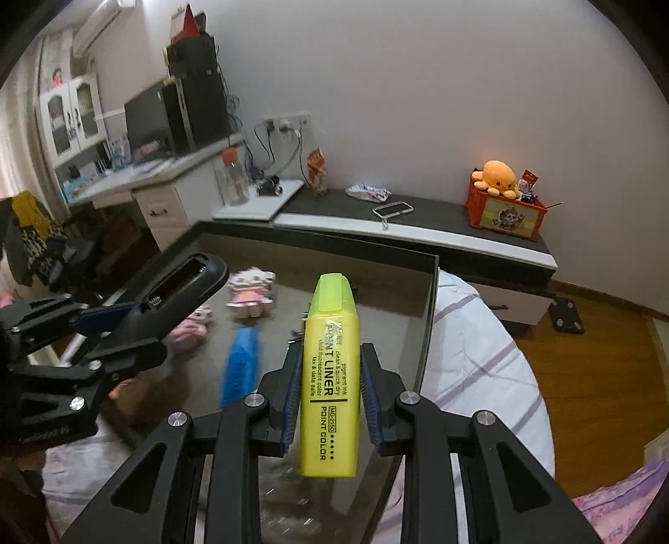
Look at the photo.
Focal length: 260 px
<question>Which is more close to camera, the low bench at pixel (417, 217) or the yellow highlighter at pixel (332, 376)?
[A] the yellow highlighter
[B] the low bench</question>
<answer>A</answer>
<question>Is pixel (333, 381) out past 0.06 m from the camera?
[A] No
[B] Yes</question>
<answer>B</answer>
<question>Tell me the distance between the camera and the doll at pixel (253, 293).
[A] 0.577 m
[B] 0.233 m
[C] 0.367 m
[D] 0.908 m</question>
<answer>B</answer>
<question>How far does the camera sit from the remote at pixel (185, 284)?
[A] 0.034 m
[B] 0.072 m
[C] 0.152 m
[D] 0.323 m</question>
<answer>C</answer>
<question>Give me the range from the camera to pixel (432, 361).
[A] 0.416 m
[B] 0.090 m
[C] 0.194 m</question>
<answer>C</answer>
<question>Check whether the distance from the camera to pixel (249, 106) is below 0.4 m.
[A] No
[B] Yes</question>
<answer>A</answer>
